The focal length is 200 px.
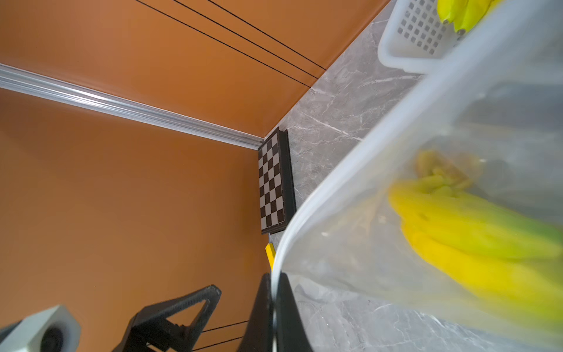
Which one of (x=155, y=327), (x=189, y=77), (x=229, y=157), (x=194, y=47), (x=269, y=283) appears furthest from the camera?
(x=229, y=157)

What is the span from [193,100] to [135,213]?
377 mm

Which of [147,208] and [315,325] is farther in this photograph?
[147,208]

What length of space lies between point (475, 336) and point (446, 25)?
1.354ft

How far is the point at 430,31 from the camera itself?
0.308m

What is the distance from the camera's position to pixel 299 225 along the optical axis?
86 millimetres

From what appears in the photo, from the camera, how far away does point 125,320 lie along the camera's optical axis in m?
0.492

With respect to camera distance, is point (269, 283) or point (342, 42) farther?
point (342, 42)

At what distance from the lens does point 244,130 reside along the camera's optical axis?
0.836 m

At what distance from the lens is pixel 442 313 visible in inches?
10.40

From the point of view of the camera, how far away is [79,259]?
0.485m

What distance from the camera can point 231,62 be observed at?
55.6 centimetres

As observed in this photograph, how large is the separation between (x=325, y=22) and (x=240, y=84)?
285 mm

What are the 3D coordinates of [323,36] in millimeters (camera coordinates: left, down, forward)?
(-124, -328, 512)

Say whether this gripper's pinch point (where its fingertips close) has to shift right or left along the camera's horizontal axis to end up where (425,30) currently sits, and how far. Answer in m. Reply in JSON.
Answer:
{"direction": "right", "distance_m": 0.236}

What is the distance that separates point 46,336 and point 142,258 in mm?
501

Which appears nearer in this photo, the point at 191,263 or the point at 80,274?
the point at 80,274

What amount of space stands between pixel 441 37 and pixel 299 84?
1.259 feet

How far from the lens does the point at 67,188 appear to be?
519mm

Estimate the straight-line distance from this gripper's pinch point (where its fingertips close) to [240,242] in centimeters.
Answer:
65.6

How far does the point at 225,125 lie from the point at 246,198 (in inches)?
11.20

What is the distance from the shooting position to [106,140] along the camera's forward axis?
60.3cm

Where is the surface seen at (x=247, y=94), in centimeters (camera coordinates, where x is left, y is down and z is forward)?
(9.6, -24.2, 66.1)

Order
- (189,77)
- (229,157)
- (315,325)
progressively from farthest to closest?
(229,157) → (189,77) → (315,325)

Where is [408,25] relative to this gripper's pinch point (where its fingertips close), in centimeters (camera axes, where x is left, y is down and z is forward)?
(-20.2, -25.8, 20.4)

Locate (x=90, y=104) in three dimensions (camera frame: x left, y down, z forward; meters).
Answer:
(0.571, -0.192, 0.606)

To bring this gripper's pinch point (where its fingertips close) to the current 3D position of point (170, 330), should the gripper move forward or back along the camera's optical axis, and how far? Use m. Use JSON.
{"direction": "forward", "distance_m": 0.104}
